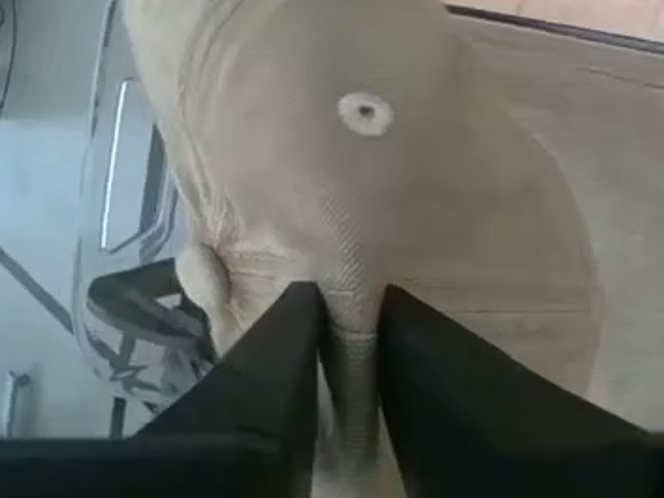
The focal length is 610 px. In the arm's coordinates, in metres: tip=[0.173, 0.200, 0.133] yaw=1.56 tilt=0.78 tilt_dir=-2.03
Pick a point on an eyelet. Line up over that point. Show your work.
Eyelet: pixel (363, 113)
Going straight down, the gripper lands at: (575, 237)
Error right in the picture ≈ 0.007 m, after correcting for the viewing angle (in raw pixels, the point is left of the landing spot)
Error up in the picture ≈ 0.033 m
Picture right, in the arm's axes = (cos(yaw), sin(yaw)) = (cos(1.56), sin(1.56)) = (0.011, 1.000)
Picture up, in the arm's axes = (-sin(yaw), cos(yaw)) = (-1.000, 0.011)
Move = error right · picture right + error up · picture up = 0.007 · (0.011, 1.000) + 0.033 · (-1.000, 0.011) = (-0.033, 0.007) m
Target = tip + move = (0.173, 0.200) + (-0.033, 0.007) = (0.140, 0.207) m
Distance to move = √((-0.033)² + 0.007²) = 0.034 m
Lined up before moving (within 0.02 m)? 0.034 ≥ 0.02, so no
